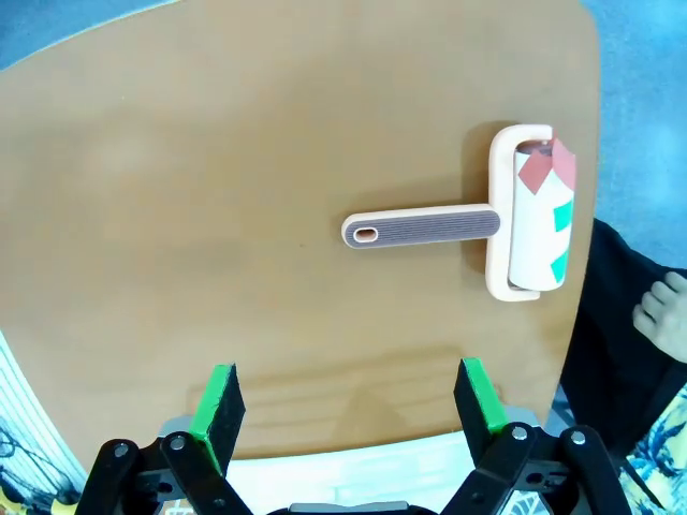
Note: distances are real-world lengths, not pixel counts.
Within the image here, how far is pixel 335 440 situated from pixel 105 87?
0.378 m

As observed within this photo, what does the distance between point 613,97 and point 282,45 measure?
4.253 feet

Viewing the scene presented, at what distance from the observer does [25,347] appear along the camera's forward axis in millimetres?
301

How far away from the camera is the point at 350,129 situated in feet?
0.840

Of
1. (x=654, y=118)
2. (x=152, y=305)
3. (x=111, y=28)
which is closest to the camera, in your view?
(x=111, y=28)

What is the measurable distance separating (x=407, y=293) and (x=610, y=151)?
4.026 feet

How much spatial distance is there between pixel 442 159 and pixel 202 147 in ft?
0.562

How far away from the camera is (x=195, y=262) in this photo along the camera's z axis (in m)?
0.285

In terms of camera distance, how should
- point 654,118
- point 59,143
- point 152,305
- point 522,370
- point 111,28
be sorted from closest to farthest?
point 111,28, point 59,143, point 152,305, point 522,370, point 654,118

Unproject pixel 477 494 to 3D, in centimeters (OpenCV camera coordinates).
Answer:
(3.0, 5.2, 7.4)

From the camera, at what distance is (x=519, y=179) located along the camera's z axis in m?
0.254

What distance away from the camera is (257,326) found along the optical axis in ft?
1.021

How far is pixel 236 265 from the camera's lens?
0.289 m

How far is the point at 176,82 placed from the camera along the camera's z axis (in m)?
0.231

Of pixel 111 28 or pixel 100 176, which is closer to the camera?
pixel 111 28

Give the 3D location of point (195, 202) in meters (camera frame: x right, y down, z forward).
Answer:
(-0.107, -0.044, 0.266)

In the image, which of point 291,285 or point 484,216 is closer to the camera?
point 484,216

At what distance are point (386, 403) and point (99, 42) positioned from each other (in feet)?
1.297

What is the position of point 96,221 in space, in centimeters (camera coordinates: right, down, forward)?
(-19.5, -3.3, 26.3)

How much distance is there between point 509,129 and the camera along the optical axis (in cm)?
24.7

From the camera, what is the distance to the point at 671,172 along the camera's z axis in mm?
1128

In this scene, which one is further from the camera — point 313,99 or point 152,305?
point 152,305

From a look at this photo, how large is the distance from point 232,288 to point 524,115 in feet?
0.861
